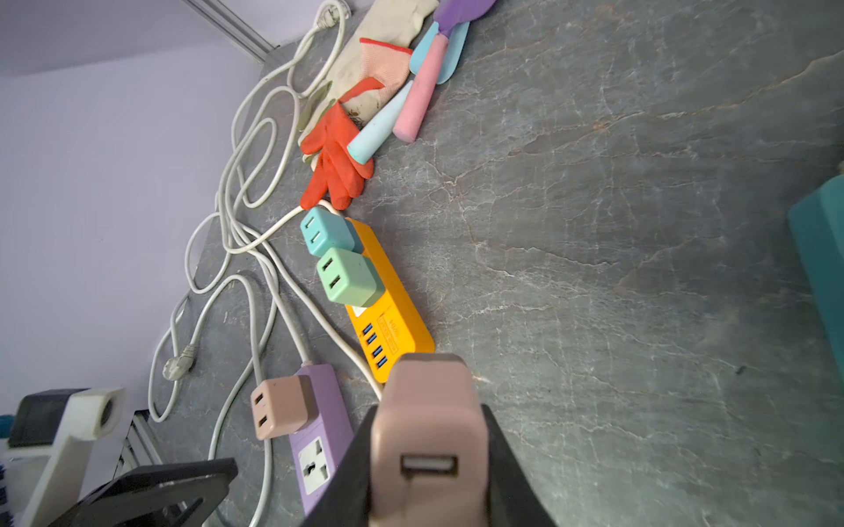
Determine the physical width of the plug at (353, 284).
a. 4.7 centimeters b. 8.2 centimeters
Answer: a.
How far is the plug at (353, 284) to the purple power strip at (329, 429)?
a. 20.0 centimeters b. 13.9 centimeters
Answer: b.
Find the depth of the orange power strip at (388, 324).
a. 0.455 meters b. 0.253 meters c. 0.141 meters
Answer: b.
